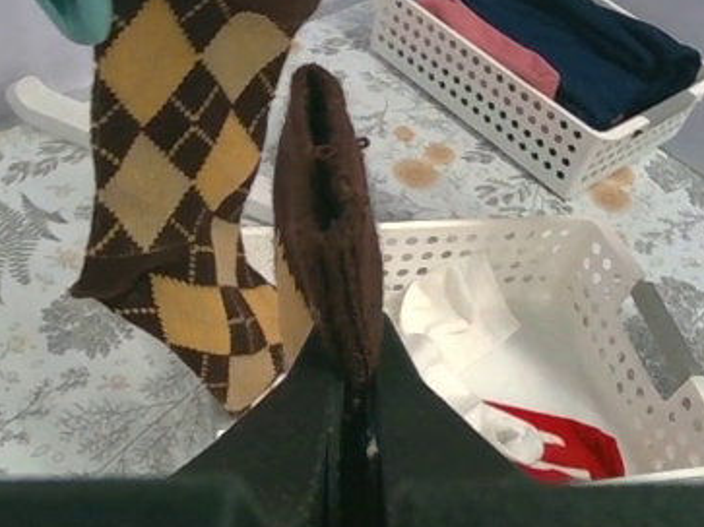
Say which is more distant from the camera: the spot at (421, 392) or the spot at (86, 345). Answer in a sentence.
Of the spot at (421, 392) and the spot at (86, 345), the more distant from the viewpoint is the spot at (86, 345).
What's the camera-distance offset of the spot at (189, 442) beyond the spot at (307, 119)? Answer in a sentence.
Along the depth axis, the spot at (189, 442) lies beyond the spot at (307, 119) by 38.7 centimetres.
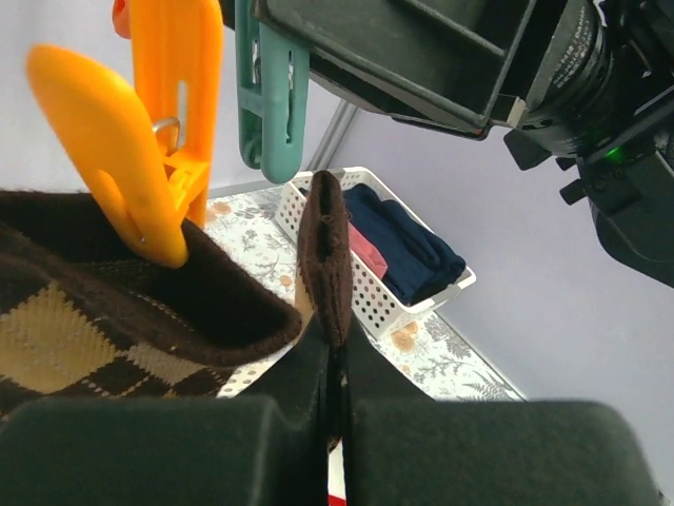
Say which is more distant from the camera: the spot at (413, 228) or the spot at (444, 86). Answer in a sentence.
Of the spot at (413, 228) and the spot at (444, 86), the more distant from the viewpoint is the spot at (413, 228).
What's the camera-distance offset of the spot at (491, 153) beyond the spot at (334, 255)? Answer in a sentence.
Along the depth axis, the spot at (491, 153) lies beyond the spot at (334, 255) by 61.7 centimetres.
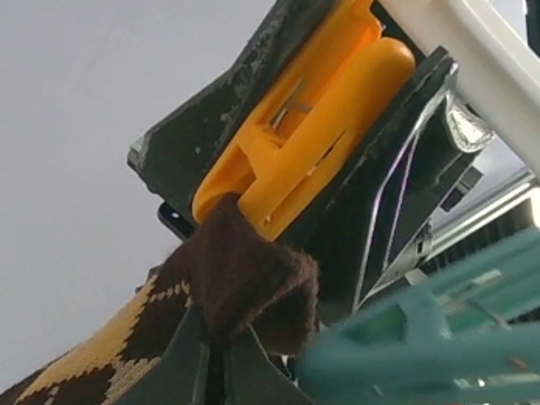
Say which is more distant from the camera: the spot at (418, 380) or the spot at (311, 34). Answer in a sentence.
Of the spot at (418, 380) and the spot at (311, 34), the more distant from the viewpoint is the spot at (311, 34).
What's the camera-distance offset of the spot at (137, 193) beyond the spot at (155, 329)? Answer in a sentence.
Along the depth axis, the spot at (137, 193) lies beyond the spot at (155, 329) by 69.5 centimetres.
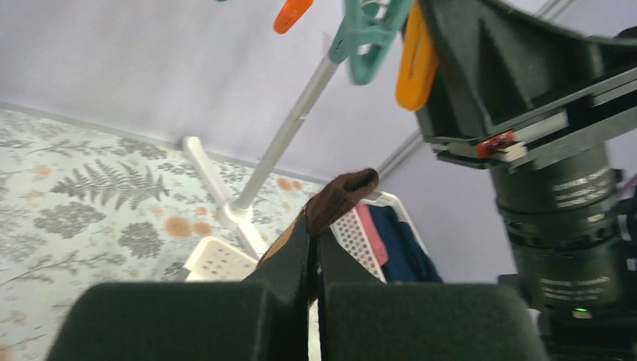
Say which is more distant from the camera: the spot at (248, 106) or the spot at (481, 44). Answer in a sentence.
Of the spot at (248, 106) and the spot at (481, 44), the more distant from the viewpoint is the spot at (248, 106).
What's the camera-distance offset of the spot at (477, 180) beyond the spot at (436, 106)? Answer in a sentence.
Along the depth axis, the spot at (477, 180) lies beyond the spot at (436, 106) by 58.2 centimetres.
